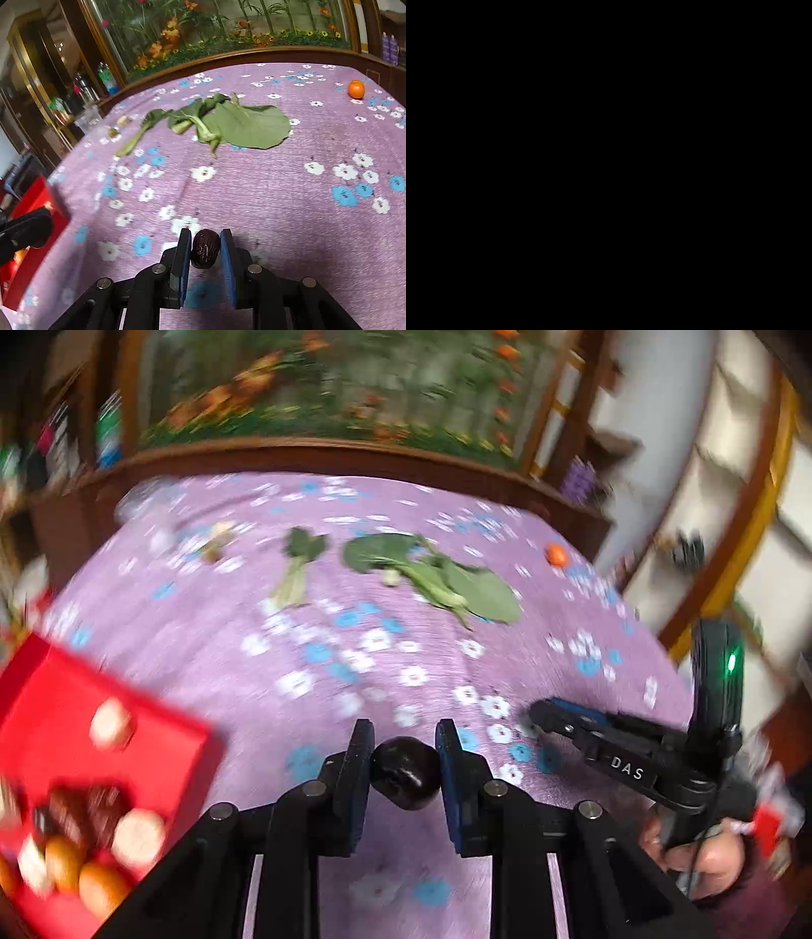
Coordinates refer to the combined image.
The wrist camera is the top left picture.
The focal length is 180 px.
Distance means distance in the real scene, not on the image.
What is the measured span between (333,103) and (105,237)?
15.25 inches

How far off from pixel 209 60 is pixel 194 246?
4.002ft

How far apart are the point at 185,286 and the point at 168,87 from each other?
56.9 cm

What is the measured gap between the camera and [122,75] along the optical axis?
1.304 m

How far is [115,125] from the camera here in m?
0.455

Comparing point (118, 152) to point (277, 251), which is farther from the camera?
point (118, 152)

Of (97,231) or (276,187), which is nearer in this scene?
(276,187)

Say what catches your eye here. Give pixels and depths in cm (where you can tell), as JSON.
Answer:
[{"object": "red tray", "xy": [41, 201]}, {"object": "clear cup", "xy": [90, 119]}, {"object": "small orange", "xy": [356, 89]}, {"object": "wrinkled dark brown date", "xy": [205, 249], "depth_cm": 10.7}]

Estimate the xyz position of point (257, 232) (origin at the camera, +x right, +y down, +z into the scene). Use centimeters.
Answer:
(4.3, 5.1, 12.8)

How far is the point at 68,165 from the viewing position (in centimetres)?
38.6

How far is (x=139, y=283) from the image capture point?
6.2 cm

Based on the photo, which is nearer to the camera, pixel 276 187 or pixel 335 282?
pixel 335 282

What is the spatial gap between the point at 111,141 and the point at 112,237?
0.271 m

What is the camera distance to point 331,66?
0.373 meters

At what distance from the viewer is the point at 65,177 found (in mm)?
345

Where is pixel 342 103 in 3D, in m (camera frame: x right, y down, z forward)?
(0.238, -0.116, 0.231)

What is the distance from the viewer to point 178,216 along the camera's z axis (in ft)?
0.536

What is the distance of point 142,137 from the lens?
0.325 m
